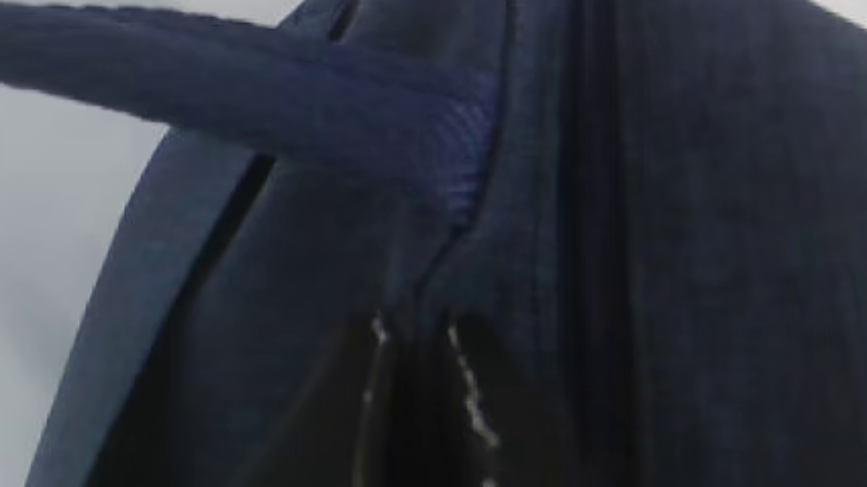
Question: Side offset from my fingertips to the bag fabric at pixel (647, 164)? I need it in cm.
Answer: 3.1cm right

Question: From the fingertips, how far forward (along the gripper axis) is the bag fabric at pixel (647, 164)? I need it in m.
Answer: 0.023m

